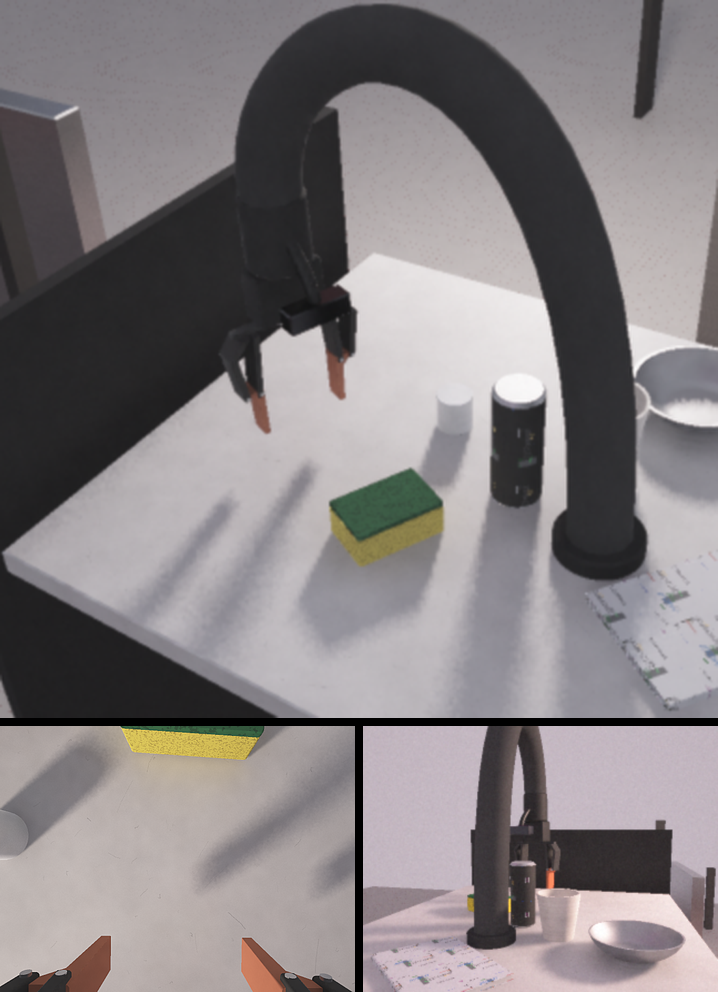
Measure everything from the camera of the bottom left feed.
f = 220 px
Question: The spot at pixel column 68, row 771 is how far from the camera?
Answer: 18.8 centimetres

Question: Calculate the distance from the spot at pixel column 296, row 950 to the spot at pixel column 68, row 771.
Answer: 24.2 centimetres

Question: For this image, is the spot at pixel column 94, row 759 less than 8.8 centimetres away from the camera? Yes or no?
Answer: no

